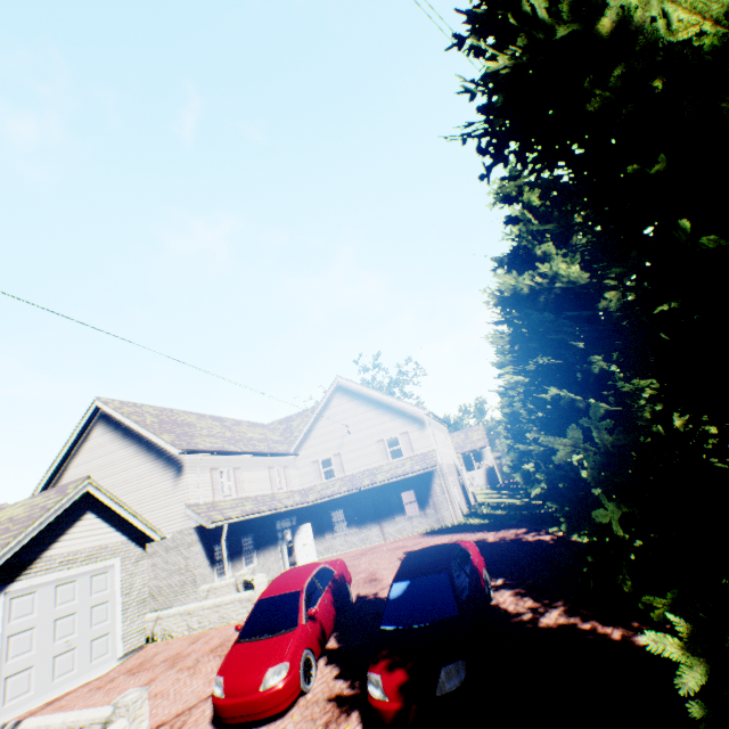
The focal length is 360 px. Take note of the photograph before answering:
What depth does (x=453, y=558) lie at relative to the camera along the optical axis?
8.04 meters

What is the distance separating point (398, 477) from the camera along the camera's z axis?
22.2 metres

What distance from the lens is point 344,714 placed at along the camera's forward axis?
6625 millimetres

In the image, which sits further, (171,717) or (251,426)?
(251,426)

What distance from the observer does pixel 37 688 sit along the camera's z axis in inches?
391

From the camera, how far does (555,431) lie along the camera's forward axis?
30.2ft

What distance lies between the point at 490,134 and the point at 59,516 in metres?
15.6

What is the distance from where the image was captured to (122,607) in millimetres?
12539

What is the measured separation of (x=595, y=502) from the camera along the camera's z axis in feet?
12.6

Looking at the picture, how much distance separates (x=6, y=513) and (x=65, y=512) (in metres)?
2.85

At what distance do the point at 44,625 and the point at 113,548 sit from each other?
263 cm

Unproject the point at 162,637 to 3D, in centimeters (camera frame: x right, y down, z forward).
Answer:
(-704, 950, 1269)

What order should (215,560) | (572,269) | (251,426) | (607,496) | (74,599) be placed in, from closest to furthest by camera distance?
(607,496)
(572,269)
(74,599)
(215,560)
(251,426)

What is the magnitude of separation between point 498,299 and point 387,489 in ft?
47.7

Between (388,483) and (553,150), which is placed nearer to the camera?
(553,150)

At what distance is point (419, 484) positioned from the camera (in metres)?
23.0

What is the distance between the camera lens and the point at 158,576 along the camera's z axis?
16.3 metres

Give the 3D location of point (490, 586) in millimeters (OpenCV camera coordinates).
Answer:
(3135, 5518, 9078)

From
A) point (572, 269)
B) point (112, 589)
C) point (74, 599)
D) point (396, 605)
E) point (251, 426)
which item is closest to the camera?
point (396, 605)

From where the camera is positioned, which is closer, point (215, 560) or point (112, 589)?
point (112, 589)

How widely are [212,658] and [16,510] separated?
869 cm

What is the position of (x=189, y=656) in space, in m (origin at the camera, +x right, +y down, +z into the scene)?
(-5.00, 8.35, 10.42)

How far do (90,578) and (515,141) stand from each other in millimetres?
16622
